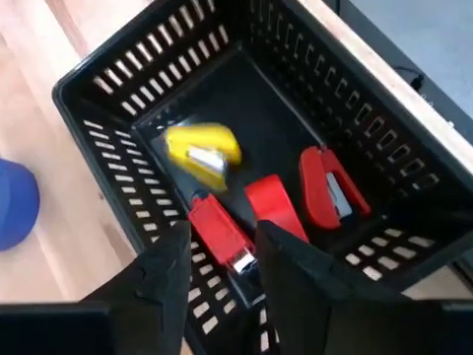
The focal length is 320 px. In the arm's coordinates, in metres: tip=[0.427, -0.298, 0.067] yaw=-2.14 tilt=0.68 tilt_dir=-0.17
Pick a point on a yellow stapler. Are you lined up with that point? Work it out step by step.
Yellow stapler: at (203, 153)
Spot straight below the gripper: (247, 238)
Offset right in the image ≈ -0.022 m
Offset up in the image ≈ 0.044 m
Image right, in the arm's axes = (cos(yaw), sin(yaw)) = (cos(-2.14), sin(-2.14)) = (-0.539, -0.842)
Image up, in the arm's axes = (-sin(yaw), cos(yaw)) = (0.842, -0.539)
Move = offset right * image right + offset up * image up = -0.022 * (-0.539, -0.842) + 0.044 * (0.842, -0.539) = (0.049, -0.005) m
New position = tip + move = (0.427, -0.298) + (0.049, -0.005) = (0.476, -0.303) m
Distance to move = sqrt(0.049^2 + (-0.005)^2) = 0.049 m
Lined up (within 0.02 m)? 0.049 >= 0.02, so no
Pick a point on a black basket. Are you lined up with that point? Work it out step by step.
Black basket: at (349, 117)
Spot straight below the gripper: (247, 238)
Offset right in the image ≈ 0.048 m
Offset up in the image ≈ 0.050 m
Image right, in the arm's axes = (cos(yaw), sin(yaw)) = (cos(-2.14), sin(-2.14)) = (-0.539, -0.842)
Image up, in the arm's axes = (-sin(yaw), cos(yaw)) = (0.842, -0.539)
Move = offset right * image right + offset up * image up = 0.048 * (-0.539, -0.842) + 0.050 * (0.842, -0.539) = (0.016, -0.067) m
New position = tip + move = (0.427, -0.298) + (0.016, -0.067) = (0.443, -0.365) m
Distance to move = sqrt(0.016^2 + (-0.067)^2) = 0.069 m
Lined up (within 0.02 m)? 0.069 >= 0.02, so no
